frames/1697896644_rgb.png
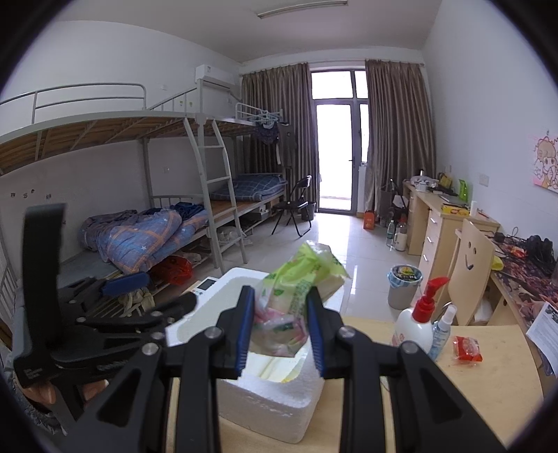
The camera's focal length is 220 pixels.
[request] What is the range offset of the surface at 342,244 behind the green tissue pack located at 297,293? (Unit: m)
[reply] ~2.42 m
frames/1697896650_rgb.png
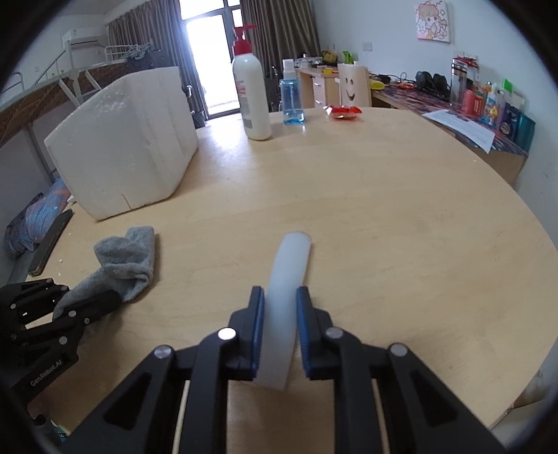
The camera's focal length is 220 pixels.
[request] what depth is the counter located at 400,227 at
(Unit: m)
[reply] ~0.16 m
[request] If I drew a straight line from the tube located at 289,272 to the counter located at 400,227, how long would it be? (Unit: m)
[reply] ~0.11 m
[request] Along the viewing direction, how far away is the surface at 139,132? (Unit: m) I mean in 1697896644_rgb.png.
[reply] ~1.64 m
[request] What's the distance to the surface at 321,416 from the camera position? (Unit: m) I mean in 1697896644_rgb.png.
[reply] ~0.22 m
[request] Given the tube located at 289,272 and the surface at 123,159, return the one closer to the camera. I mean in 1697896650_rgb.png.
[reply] the tube located at 289,272
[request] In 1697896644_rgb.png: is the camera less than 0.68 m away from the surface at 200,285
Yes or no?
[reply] yes
